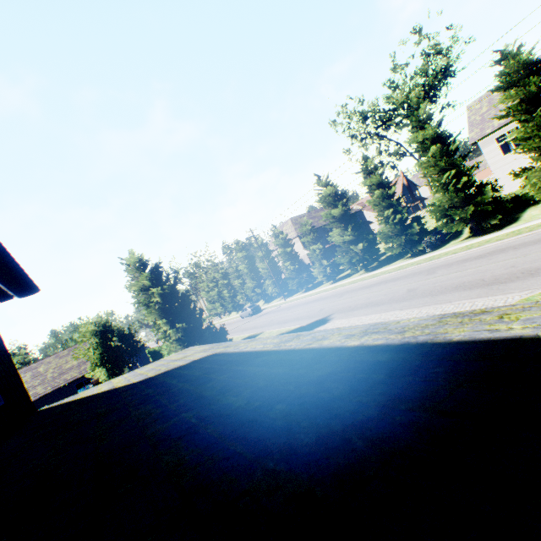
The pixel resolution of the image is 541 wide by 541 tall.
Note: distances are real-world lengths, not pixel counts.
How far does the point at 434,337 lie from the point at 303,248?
43993 mm

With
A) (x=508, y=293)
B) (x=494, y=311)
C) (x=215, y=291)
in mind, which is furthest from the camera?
(x=215, y=291)

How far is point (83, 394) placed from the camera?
272 inches

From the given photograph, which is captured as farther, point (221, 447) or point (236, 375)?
point (236, 375)

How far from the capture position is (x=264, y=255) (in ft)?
142

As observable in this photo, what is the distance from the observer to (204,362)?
6.07m

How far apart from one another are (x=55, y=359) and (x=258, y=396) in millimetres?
46991

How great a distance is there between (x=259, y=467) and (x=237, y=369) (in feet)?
9.09

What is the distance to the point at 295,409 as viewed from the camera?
194cm

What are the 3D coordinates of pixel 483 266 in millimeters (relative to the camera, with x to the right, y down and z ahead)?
(11010, -196, 13953)

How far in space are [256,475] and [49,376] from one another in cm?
4579

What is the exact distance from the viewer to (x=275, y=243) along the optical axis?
3906cm

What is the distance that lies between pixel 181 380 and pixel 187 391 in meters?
1.09

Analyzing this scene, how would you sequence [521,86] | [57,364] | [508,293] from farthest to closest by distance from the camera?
[57,364]
[521,86]
[508,293]

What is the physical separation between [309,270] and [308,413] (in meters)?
36.4

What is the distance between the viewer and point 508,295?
9773 mm

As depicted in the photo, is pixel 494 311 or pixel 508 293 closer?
pixel 494 311

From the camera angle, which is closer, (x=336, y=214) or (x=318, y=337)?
(x=318, y=337)

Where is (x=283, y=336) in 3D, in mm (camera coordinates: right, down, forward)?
(306, 1550, 6320)

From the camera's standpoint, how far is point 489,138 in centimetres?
2619

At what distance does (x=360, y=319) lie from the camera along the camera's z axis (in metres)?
15.0

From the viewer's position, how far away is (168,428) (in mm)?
2334

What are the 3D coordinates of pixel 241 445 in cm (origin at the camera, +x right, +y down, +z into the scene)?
(-18, 106, 165)
